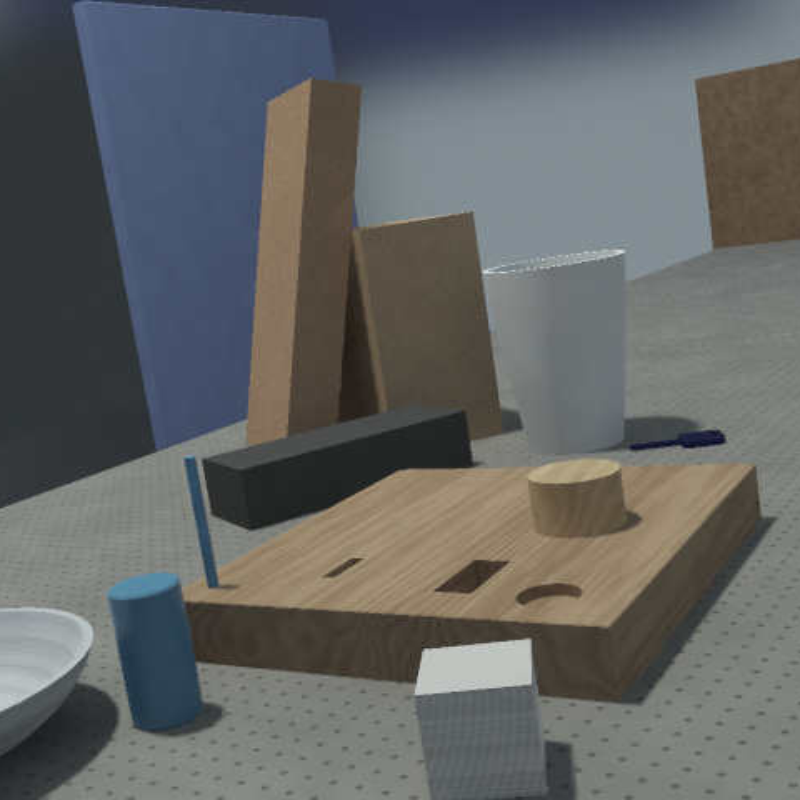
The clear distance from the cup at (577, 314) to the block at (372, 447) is 3.4 cm.
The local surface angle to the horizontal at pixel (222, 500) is 90°.
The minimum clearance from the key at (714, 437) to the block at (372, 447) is 9.0 cm.
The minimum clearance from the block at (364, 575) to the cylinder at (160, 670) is 2.8 cm.
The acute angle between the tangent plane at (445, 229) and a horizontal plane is 90°.
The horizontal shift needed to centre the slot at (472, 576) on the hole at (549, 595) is 3.8 cm.
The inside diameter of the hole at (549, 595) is 2.2 cm.
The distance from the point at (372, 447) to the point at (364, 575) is 22.2 cm.
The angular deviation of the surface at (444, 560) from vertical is 90°.
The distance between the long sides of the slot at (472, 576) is 1.5 cm.
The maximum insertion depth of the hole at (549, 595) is 0.4 cm.
